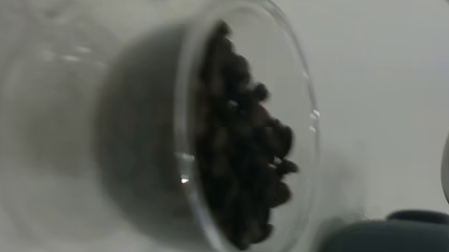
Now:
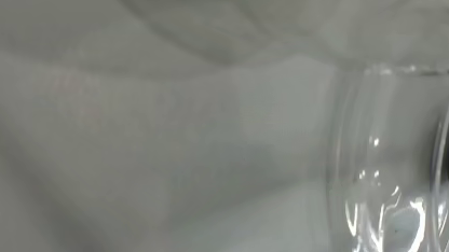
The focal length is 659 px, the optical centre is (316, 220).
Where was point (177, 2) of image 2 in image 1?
[31, 248]
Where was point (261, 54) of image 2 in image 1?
out of view
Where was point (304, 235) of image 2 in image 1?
out of view
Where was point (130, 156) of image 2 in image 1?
out of view
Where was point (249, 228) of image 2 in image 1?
out of view
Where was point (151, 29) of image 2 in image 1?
out of view
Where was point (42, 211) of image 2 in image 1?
out of view
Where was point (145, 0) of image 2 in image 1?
[12, 249]
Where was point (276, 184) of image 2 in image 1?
out of view
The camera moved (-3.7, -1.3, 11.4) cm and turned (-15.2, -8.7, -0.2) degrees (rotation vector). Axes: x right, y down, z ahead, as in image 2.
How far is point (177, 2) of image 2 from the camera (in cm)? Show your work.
In image 1: (31, 248)
Lens distortion: small
Corrected for the turn = (31, 248) rotated by (15.2, 8.7, 0.2) degrees = (139, 73)
Shift in y = 73 - 2 = 71 px
Pixels from centre = 73 - 220 = -147 px
Depth = (focal length · move down - pixels from centre · move ahead) / shift = (659 · (-1.3) - (-147) · 11.4) / 71 = (-856.7 - (-1675.8)) / 71 = 819.1 / 71 = 11.5 cm
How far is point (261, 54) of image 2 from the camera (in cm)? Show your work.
In image 1: out of view, so can't triangulate
Estimated depth ≈ 14.3 cm
